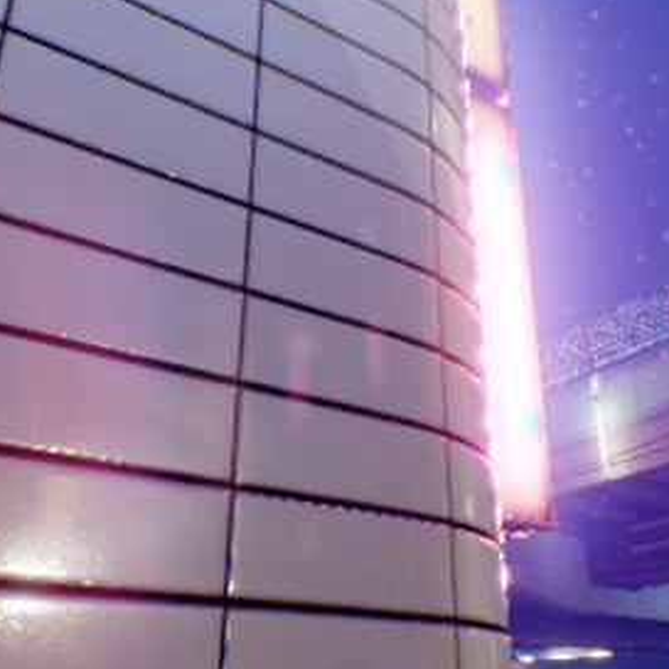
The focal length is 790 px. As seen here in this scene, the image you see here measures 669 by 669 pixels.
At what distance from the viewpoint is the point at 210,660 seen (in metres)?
1.76

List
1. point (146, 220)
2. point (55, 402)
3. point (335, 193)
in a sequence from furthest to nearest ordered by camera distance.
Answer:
point (335, 193), point (146, 220), point (55, 402)

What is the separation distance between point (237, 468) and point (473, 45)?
5435 millimetres

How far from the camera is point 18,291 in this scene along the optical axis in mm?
1842

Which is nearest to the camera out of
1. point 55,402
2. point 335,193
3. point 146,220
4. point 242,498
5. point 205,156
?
point 55,402

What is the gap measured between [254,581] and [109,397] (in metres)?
0.57

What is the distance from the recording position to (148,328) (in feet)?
6.53

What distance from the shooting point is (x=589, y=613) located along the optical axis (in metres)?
21.2

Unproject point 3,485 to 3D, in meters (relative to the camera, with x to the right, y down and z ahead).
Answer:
(-0.70, 0.32, 1.66)

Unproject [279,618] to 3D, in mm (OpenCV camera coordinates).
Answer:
(-135, 695, 1889)

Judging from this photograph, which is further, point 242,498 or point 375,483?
point 375,483

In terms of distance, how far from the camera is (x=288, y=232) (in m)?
2.36

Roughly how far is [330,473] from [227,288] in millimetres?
578

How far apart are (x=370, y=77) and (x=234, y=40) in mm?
538

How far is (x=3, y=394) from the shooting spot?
174cm

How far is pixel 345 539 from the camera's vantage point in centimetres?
207

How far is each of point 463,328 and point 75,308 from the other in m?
1.36

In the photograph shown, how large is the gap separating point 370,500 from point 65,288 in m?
0.97

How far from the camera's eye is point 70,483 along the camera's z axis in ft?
5.71

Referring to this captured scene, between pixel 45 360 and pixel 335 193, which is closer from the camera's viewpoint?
pixel 45 360

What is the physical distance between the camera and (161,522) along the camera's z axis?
5.97 feet

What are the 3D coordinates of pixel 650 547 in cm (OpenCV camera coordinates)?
(798, 542, 1962)

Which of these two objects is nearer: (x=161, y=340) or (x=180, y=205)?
(x=161, y=340)
